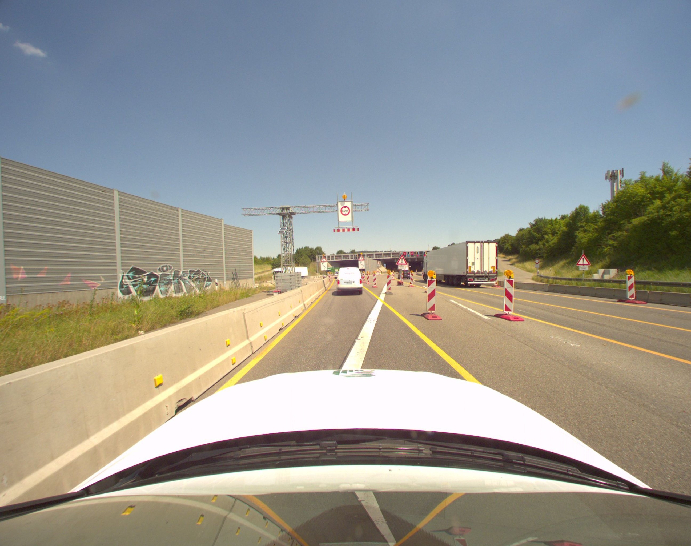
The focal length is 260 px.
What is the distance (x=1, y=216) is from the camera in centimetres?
935

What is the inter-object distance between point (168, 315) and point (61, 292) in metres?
6.45

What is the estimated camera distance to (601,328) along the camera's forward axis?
263 inches

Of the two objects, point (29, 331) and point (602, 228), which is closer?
point (29, 331)

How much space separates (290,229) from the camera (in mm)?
20363

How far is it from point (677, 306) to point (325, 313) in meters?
14.4

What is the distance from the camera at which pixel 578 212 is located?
49.2m

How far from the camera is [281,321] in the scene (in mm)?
7273

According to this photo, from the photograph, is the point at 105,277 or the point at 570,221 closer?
the point at 105,277

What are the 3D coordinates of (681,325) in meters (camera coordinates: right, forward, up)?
(9.15, 7.14, -1.46)

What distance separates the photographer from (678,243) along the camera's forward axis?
21294 millimetres

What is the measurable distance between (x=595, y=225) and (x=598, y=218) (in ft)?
8.61

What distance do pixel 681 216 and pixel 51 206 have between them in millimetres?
41412

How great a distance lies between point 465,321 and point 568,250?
64112mm

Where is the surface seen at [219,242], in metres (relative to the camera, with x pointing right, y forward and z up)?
(-10.51, 20.78, 2.32)

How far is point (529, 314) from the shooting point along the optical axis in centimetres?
871

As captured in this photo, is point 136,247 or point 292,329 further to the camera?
point 136,247

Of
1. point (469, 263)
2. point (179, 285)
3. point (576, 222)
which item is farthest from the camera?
point (576, 222)

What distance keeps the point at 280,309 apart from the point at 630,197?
140 feet

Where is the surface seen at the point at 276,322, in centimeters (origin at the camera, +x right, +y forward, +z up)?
(-195, 677, -131)

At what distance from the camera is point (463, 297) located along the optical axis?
47.3 feet

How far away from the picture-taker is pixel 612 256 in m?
29.5

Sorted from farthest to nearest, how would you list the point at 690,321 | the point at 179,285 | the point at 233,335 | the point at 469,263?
the point at 469,263
the point at 179,285
the point at 690,321
the point at 233,335
